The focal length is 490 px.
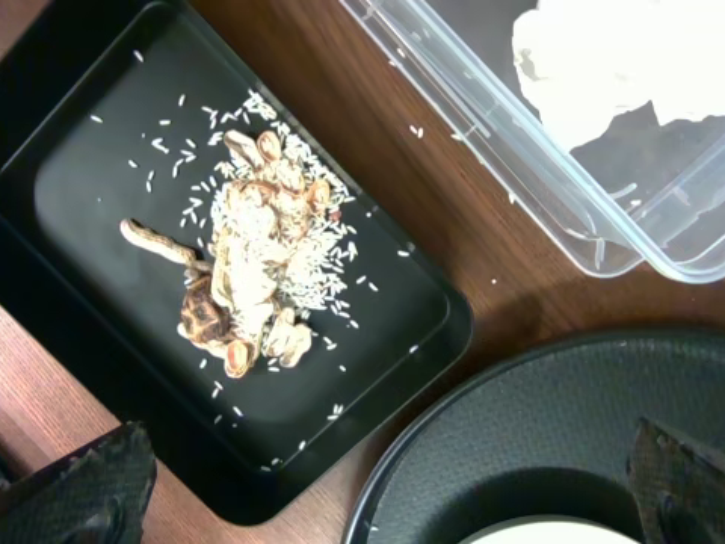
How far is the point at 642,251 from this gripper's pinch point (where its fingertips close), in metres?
0.137

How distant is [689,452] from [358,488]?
0.269 meters

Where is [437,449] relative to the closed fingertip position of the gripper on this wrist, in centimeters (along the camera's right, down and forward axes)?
(4.1, 7.6, 20.6)

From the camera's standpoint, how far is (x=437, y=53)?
26.1cm

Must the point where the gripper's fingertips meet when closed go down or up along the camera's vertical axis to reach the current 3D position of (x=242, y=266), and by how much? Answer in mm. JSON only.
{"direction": "up", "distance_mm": 37}

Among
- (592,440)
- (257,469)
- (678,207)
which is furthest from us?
(257,469)

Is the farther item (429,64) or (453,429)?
(453,429)

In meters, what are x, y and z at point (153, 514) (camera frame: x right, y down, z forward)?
(-0.137, 0.160, 0.330)

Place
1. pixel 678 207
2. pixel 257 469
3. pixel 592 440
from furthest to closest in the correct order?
pixel 257 469, pixel 592 440, pixel 678 207

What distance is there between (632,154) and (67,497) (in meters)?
0.286

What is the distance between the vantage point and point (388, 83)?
27.9cm

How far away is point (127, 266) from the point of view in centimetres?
30.5

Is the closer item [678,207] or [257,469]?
[678,207]

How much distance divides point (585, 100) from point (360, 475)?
25.5 centimetres

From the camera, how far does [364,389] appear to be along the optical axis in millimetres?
299

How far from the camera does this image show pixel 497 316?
0.945 feet

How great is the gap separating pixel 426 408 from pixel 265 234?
14.2 cm

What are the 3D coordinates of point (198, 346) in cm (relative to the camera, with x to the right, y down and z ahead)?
(-9.9, 4.6, 30.6)

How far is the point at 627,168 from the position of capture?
0.263 meters

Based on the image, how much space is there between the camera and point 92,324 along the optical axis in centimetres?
30.8

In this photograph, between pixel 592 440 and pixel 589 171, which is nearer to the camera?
pixel 589 171

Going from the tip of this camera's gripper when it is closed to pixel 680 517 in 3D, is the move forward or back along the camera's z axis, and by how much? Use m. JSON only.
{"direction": "back", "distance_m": 0.018}

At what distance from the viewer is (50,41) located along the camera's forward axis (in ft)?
0.866

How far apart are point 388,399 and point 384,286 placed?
66mm

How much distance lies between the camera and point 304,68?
0.283 m

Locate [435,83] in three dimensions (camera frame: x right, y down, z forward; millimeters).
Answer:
(41, -105, 272)

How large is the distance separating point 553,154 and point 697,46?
3.98 inches
